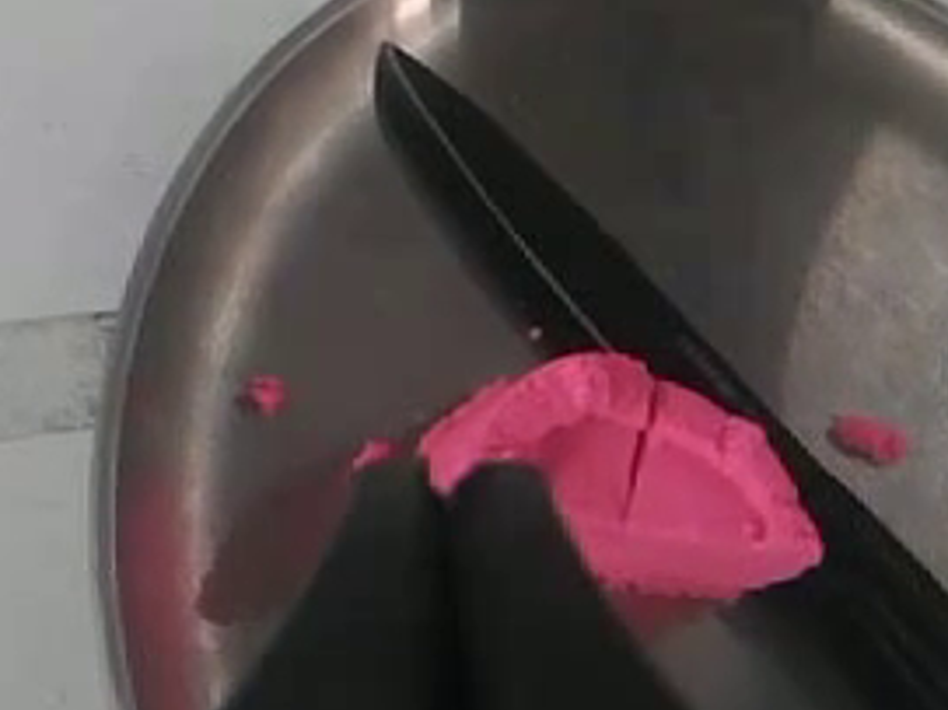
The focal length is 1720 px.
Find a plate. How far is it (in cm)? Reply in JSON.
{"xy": [869, 204], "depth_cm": 37.0}
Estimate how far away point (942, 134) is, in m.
0.381
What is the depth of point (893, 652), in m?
0.321
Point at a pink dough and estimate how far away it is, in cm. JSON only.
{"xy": [676, 494], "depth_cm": 29.0}
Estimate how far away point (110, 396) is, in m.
0.280
